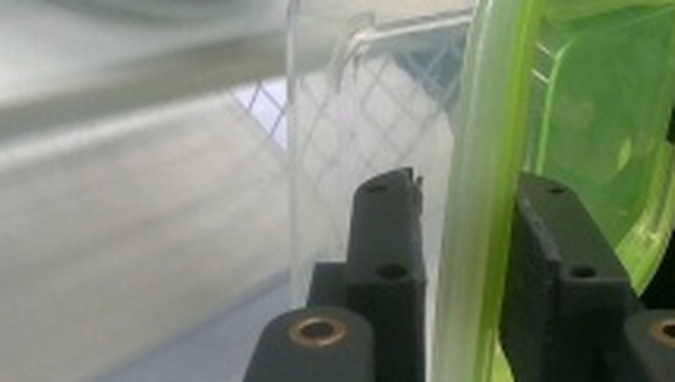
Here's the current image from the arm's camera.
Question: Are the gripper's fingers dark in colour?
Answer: Yes, the gripper's fingers are black.

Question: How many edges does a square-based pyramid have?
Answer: A square-based pyramid has eight edges.

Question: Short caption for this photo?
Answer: Robot gripper with clear and green plastic

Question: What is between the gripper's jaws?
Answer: The rim of a clear and green plastic item is between the jaws.

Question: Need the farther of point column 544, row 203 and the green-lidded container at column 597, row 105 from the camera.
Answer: the green-lidded container at column 597, row 105

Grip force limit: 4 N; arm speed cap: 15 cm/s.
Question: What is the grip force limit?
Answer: 4 N

